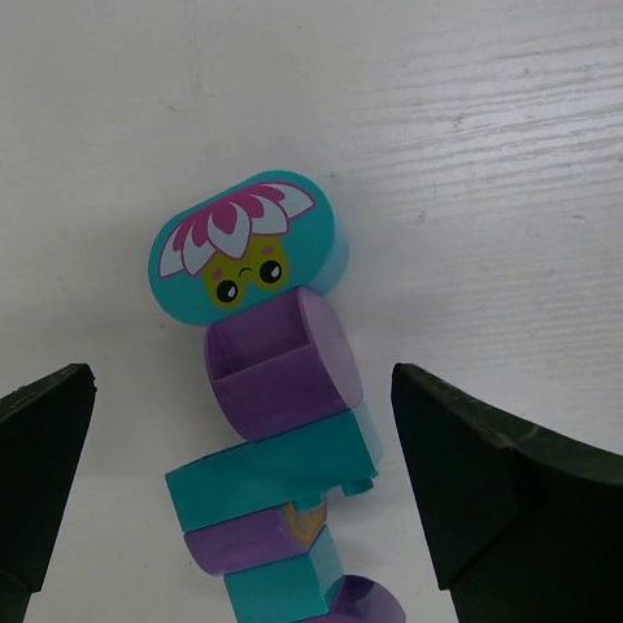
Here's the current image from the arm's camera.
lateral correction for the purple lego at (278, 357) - right 1.1 cm
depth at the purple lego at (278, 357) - 14.0 cm
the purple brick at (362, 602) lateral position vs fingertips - right 4.0 cm
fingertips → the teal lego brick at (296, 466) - 3.1 cm
